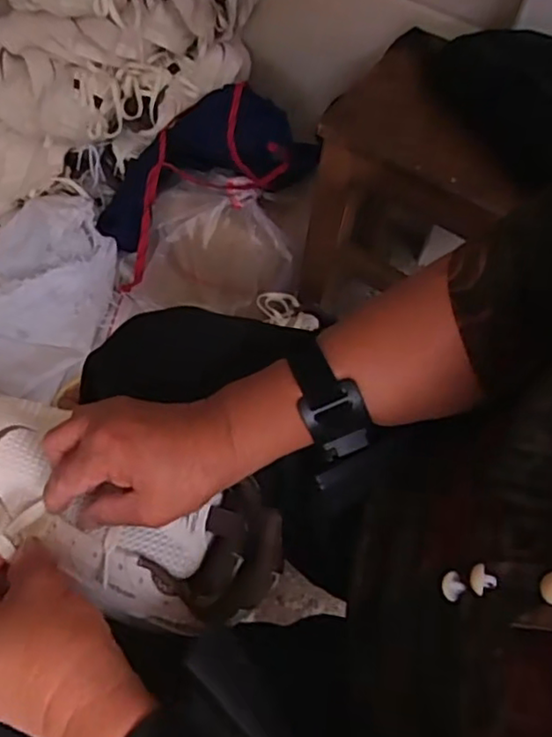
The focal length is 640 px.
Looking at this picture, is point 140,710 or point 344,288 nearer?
point 140,710

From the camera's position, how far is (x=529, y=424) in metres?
0.278

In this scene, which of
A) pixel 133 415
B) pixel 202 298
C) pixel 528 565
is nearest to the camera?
pixel 528 565

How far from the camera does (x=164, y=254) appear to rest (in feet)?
2.814

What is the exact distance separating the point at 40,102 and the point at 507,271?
2.278ft

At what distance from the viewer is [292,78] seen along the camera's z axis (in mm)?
1092

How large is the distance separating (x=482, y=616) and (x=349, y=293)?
2.600ft

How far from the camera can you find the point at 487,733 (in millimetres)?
237

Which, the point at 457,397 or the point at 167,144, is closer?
the point at 457,397

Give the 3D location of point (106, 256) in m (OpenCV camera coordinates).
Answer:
(-0.258, -0.171, 0.936)

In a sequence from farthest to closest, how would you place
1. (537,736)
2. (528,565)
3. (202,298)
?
(202,298) → (528,565) → (537,736)

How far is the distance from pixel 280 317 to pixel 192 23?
0.432 metres

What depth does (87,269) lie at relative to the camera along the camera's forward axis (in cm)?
93.7

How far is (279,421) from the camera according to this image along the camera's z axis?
37.6 cm

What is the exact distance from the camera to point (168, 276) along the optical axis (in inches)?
34.66

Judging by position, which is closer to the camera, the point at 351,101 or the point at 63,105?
the point at 351,101

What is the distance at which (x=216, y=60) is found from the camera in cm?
90.2

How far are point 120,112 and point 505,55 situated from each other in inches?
20.77

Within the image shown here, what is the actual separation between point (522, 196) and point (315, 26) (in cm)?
58.5

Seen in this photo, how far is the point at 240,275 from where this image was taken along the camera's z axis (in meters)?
0.874

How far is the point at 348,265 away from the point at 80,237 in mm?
420

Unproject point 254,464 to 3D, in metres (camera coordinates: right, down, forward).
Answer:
(-0.013, 0.053, 0.378)

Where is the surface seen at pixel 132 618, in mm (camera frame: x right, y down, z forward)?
(-88, 147, 398)
